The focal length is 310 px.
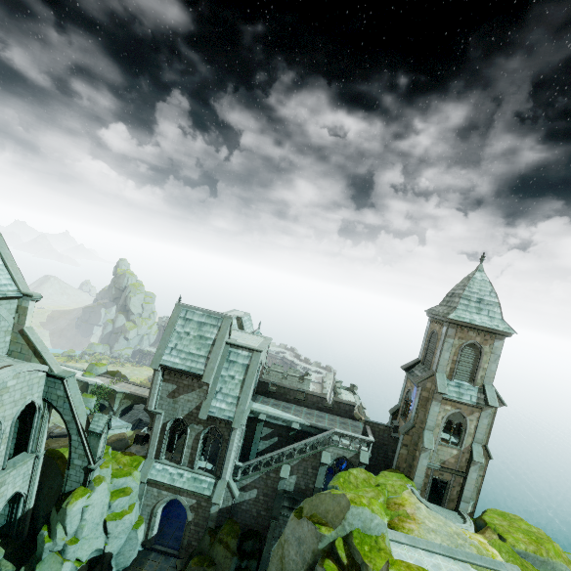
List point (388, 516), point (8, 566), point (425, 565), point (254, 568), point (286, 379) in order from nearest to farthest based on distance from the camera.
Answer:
1. point (425, 565)
2. point (388, 516)
3. point (8, 566)
4. point (254, 568)
5. point (286, 379)

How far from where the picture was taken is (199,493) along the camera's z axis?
2674 centimetres

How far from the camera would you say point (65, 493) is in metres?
23.1

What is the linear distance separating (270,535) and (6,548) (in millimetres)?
19493

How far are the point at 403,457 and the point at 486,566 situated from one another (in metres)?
10.3

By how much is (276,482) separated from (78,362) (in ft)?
216

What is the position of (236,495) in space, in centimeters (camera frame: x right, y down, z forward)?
(-433, 1883, 2734)

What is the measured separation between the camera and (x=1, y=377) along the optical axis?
1973 cm

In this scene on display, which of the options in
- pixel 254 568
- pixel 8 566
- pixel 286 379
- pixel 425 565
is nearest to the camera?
pixel 425 565

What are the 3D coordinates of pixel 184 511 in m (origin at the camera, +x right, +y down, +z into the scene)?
(-10.42, 23.69, 32.01)

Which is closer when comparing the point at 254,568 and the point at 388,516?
the point at 388,516

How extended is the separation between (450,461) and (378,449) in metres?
6.21

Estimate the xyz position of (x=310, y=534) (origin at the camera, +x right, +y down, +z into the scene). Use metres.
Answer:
(1.30, 12.81, 15.51)

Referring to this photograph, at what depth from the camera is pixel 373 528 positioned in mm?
15235

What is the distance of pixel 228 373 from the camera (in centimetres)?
2879

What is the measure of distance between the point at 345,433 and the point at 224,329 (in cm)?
1418

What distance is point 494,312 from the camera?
26.6 metres

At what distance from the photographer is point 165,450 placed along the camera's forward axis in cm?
3090

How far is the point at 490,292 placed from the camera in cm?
2716

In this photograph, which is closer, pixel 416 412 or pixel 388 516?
pixel 388 516

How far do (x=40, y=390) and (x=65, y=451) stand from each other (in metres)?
6.54

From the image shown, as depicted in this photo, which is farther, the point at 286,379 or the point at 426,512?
the point at 286,379

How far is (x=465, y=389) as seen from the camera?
1026 inches
